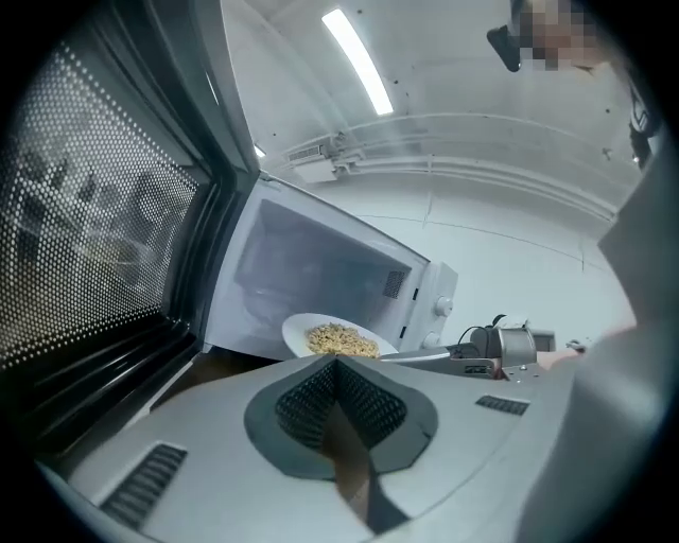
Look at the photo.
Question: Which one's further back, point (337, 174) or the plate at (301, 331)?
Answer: Point (337, 174), it's more distant.

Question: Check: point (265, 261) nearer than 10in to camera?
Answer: Nope

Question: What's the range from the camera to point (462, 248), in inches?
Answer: 70.4in or so.

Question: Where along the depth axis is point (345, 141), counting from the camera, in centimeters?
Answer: 241.4cm or so.

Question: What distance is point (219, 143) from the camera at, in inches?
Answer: Roughly 3.2in.

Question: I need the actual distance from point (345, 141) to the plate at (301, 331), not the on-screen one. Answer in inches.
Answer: Looks like 129.6in.

